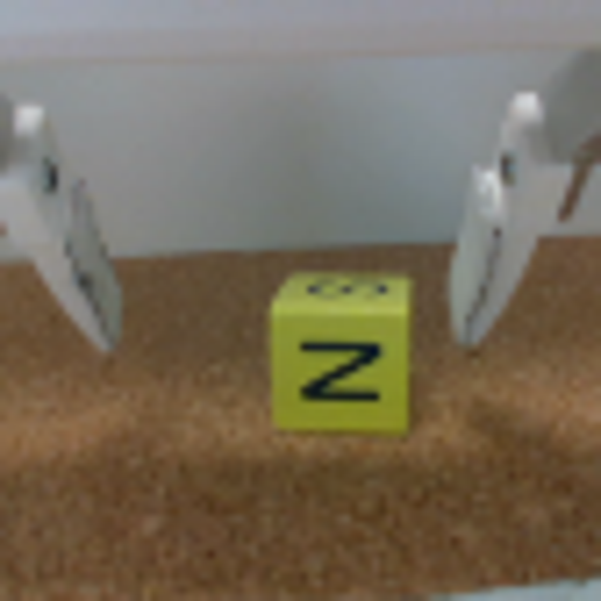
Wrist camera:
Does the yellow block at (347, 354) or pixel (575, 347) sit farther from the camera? Pixel (575, 347)
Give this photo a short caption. Lettered block between open gripper fingers
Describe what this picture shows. A yellow-green block with dark letters on it sits on a brown, cork-like surface between two pale gripper fingers, with a pale wall behind.
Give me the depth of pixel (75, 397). 0.222 meters
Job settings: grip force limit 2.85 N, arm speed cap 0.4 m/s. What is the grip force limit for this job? 2.85 N
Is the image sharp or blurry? Blurry and low-resolution
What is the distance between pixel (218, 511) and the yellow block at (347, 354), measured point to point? 0.051 meters
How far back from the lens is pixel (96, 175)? 0.403 meters
